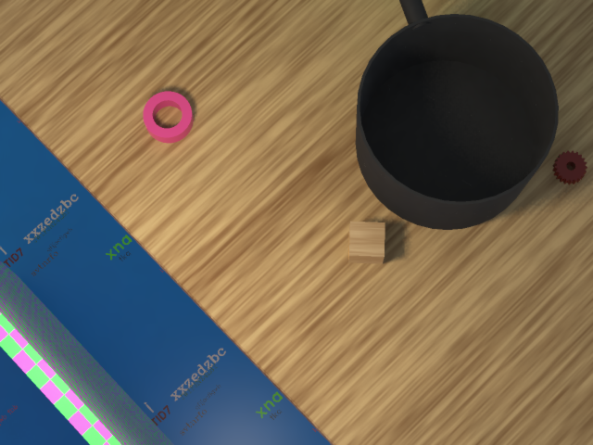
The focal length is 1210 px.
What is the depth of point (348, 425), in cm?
124.1
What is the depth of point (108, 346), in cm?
214.4
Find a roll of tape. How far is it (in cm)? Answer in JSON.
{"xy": [161, 103], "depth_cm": 131.4}
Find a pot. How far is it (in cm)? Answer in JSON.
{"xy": [453, 119], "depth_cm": 131.6}
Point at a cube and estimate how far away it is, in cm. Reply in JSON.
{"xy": [366, 242], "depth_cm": 125.1}
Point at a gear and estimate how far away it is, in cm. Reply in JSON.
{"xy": [572, 161], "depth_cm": 129.4}
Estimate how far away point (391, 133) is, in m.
1.313
